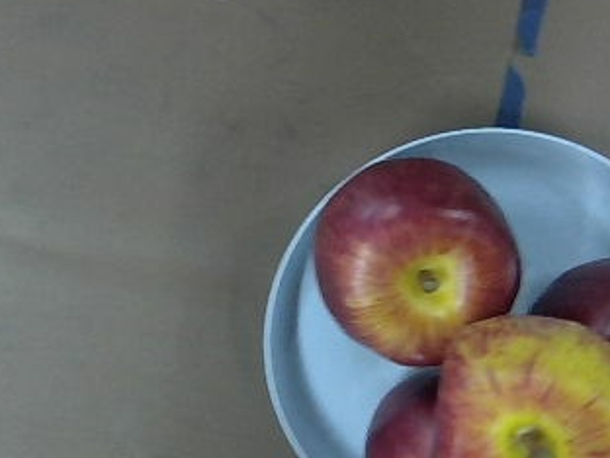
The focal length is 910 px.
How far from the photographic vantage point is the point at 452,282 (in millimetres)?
329

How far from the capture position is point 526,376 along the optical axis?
0.955 ft

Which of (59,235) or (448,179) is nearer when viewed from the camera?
(448,179)

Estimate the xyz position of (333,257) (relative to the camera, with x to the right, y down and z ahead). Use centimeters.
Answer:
(1.0, 1.0, 33.3)

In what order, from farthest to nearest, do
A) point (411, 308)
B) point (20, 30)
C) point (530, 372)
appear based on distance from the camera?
point (20, 30)
point (411, 308)
point (530, 372)

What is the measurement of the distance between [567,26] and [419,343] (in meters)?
0.149

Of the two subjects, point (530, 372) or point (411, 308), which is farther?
point (411, 308)

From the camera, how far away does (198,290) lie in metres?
0.398

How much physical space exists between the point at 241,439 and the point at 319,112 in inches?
5.97

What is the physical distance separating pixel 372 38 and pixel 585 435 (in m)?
0.178

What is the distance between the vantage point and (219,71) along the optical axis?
37.9cm

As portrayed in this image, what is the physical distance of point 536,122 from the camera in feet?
1.271

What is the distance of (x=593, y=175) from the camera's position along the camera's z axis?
0.380 metres

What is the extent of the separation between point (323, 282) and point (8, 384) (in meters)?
0.162

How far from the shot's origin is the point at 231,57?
0.378m

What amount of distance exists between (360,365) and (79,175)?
5.82 inches

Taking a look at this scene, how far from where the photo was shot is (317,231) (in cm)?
34.6

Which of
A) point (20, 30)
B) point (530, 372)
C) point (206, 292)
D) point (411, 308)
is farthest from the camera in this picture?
point (206, 292)

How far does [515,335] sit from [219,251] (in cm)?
14.4

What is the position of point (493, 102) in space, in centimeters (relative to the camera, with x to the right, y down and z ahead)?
(7.9, -5.3, 38.5)

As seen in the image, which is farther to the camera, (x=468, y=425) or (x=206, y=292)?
(x=206, y=292)

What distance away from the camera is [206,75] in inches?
14.91

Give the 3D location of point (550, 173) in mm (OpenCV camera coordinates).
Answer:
(101, -23, 383)
